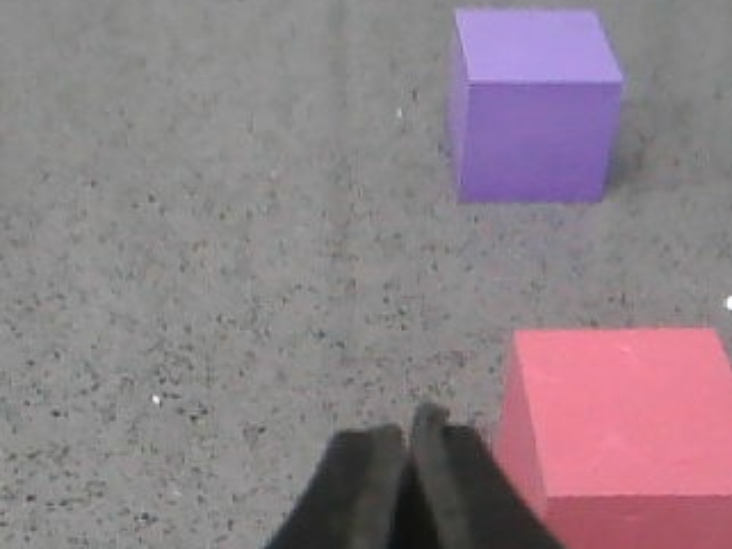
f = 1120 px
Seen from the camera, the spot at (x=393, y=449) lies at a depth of eleven centimetres.
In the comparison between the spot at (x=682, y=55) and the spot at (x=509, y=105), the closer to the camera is the spot at (x=509, y=105).
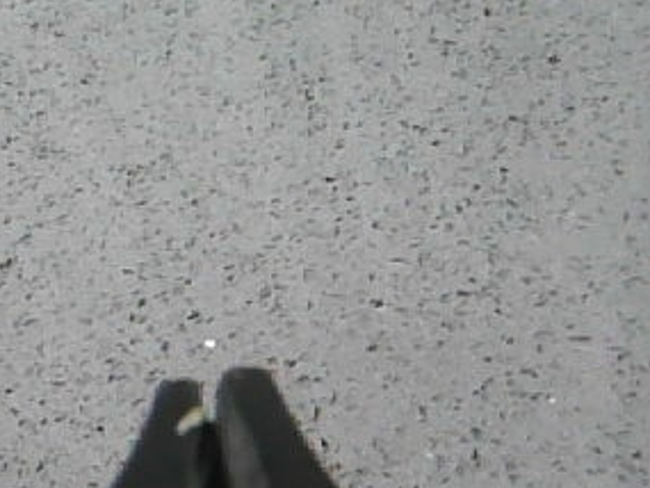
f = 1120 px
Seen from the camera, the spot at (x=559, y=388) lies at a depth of twenty-six centimetres.
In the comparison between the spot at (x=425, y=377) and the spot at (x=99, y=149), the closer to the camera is the spot at (x=425, y=377).
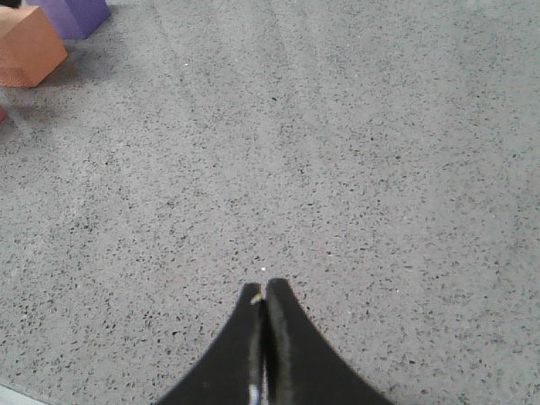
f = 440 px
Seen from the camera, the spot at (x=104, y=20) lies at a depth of fifty-five centimetres.
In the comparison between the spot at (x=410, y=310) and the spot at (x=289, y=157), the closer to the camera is the spot at (x=410, y=310).
